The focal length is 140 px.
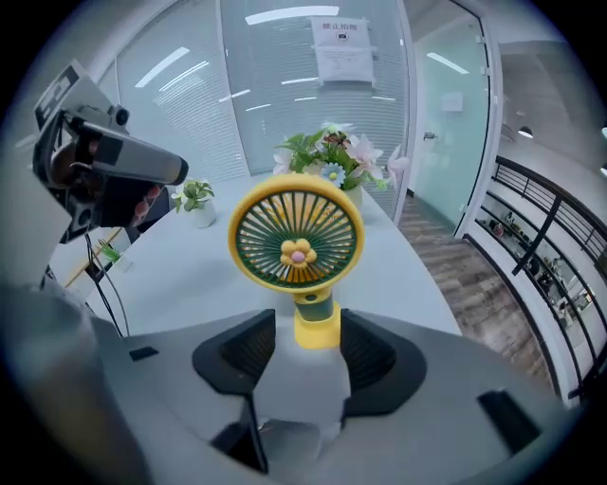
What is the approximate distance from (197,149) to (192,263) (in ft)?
3.20

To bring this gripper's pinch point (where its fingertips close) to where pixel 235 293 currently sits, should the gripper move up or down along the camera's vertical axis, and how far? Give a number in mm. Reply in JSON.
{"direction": "down", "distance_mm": 26}

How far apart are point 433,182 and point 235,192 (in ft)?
7.02

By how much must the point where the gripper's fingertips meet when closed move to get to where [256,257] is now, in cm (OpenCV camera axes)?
(-2.1, -4.5, -3.2)

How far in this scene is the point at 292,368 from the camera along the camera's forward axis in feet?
0.39

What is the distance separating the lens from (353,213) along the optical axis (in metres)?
0.06

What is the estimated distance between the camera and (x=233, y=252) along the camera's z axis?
0.07m

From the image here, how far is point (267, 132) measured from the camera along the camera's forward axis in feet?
2.37

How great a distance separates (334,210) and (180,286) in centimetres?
31.6

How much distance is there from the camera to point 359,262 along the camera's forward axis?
214 millimetres

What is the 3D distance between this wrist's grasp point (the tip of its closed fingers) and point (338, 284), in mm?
97

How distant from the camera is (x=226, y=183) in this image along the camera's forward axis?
2.716 ft

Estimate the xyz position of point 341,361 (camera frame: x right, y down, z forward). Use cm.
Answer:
(3.4, 12.0, 11.7)

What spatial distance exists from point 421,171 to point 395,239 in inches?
84.32

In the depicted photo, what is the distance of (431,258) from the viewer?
3.397 ft

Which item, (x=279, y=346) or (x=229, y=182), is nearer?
(x=279, y=346)

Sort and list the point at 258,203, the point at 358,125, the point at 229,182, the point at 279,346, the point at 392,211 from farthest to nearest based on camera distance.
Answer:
the point at 392,211 > the point at 229,182 > the point at 358,125 > the point at 279,346 > the point at 258,203

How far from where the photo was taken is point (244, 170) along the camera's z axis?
2.810 feet

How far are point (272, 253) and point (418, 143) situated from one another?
7.851ft

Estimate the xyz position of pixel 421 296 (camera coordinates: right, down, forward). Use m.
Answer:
(0.150, 0.073, 0.152)

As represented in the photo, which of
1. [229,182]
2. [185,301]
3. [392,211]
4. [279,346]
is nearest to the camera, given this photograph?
[279,346]

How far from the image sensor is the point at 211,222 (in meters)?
0.39

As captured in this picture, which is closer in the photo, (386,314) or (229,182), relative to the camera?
(386,314)

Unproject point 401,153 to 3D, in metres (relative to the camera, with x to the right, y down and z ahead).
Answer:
(0.630, -0.591, 0.768)

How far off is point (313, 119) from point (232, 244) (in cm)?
94.5

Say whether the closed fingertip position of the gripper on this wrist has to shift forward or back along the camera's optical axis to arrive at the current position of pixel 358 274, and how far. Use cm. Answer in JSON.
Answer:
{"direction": "forward", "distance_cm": 9.1}

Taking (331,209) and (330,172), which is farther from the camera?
(330,172)
